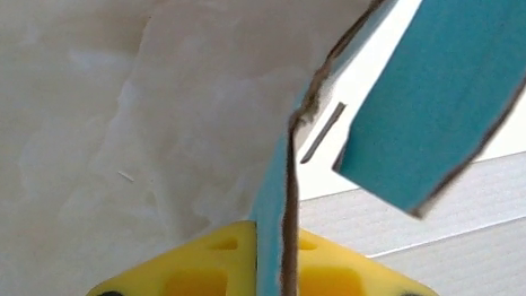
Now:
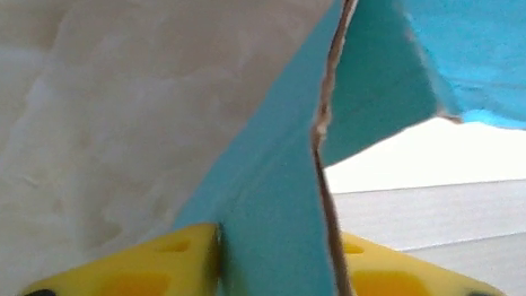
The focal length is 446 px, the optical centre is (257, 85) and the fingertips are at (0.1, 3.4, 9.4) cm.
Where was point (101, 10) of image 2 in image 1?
[180, 15]
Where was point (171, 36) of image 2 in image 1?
[245, 38]
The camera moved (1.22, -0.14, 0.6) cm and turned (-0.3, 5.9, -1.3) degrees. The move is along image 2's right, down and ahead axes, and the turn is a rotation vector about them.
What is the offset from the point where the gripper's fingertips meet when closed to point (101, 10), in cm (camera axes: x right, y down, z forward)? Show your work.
In image 1: (180, 15)
Lens distortion: small
With the camera's turn undone = (180, 15) rotated by (0.3, -5.9, 1.3) degrees = (133, 9)
Parallax in x = 133 - 101 = 32 px
Pixels from centre = 133 - 257 = -124 px
Depth = (focal length * move right - pixels from centre * move ahead) / parallax = (446 * 1.22 - (-124) * 0.6) / 32 = (544.12 - (-74.4)) / 32 = 618.52 / 32 = 19.3 cm
Right of the camera = (x - centre x) * depth / focal length = (101 - 257) * 19.3 / 446 = -6.8 cm
Down from the camera = (y - centre y) * depth / focal length = (10 - 85) * 19.3 / 446 = -3.2 cm
From the fingertips = (right, down, depth) - fingertips = (-6.8, -3.2, 19.3) - (0.1, 3.4, 9.4) = (-6.9, -6.6, 9.9) cm
Is that point where the fingertips would close? no
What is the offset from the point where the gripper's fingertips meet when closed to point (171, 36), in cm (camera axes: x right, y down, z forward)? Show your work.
In image 1: (245, 38)
Lens distortion: small
With the camera's turn undone = (245, 38) rotated by (0.3, -5.9, 1.3) degrees = (200, 34)
Parallax in x = 200 - 171 = 29 px
Pixels from centre = 200 - 257 = -57 px
Depth = (focal length * move right - pixels from centre * move ahead) / parallax = (446 * 1.22 - (-57) * 0.6) / 29 = (544.12 - (-34.2)) / 29 = 578.32 / 29 = 19.9 cm
Right of the camera = (x - centre x) * depth / focal length = (171 - 257) * 19.9 / 446 = -3.8 cm
Down from the camera = (y - centre y) * depth / focal length = (36 - 85) * 19.9 / 446 = -2.2 cm
From the fingertips = (right, down, depth) - fingertips = (-3.8, -2.2, 19.9) - (0.1, 3.4, 9.4) = (-3.9, -5.6, 10.5) cm
Is that point where the fingertips would close? no
